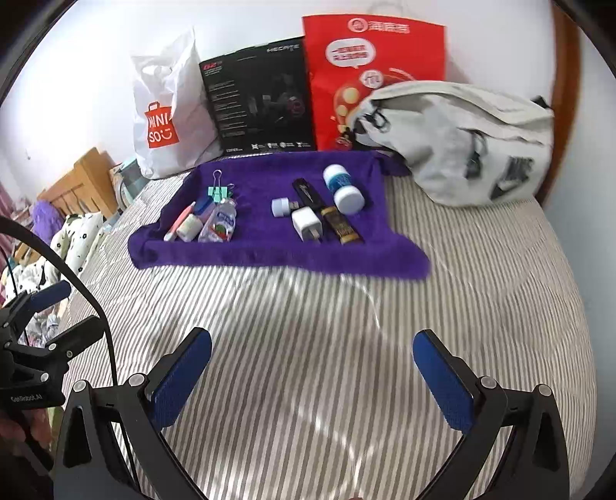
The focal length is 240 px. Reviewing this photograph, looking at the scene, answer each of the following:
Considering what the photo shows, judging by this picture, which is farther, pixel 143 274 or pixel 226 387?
pixel 143 274

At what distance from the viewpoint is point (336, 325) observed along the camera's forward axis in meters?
0.221

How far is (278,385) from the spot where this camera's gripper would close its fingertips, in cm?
10.1

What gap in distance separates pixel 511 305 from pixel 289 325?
257 mm

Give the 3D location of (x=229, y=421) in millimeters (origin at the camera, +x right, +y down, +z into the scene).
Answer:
(-76, 145, 169)

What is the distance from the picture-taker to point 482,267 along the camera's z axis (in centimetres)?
23.7

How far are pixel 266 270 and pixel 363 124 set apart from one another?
0.272 meters

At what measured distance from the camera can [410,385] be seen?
175mm

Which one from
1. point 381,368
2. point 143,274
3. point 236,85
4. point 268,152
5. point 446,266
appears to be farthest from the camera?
point 268,152

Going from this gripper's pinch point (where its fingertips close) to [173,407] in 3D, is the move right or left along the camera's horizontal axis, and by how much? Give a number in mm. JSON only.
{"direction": "left", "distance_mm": 53}

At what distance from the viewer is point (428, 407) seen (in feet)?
0.524

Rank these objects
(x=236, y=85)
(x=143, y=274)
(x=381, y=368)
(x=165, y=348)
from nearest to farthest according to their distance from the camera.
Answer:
(x=381, y=368)
(x=165, y=348)
(x=143, y=274)
(x=236, y=85)

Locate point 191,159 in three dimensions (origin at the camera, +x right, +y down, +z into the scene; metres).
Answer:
(-0.269, -0.224, 0.437)

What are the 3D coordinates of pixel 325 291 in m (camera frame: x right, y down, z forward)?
(0.013, 0.031, 0.246)

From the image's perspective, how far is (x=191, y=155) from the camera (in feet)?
1.415

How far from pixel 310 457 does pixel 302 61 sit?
1.699 ft

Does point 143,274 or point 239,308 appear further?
point 143,274

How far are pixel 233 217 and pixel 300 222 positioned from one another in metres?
0.102

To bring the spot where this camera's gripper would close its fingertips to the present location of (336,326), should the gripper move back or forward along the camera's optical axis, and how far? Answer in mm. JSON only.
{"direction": "forward", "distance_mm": 91}

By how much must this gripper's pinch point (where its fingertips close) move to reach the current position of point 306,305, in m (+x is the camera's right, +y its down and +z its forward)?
(-0.008, 0.009, 0.109)

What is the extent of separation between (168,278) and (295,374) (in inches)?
8.50

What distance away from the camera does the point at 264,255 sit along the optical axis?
0.250 meters

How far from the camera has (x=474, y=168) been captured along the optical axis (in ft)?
0.780

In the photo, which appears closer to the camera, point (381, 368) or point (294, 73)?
point (381, 368)

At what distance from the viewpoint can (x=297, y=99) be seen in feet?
1.156

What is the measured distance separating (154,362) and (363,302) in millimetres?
243

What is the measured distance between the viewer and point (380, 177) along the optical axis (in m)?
0.301
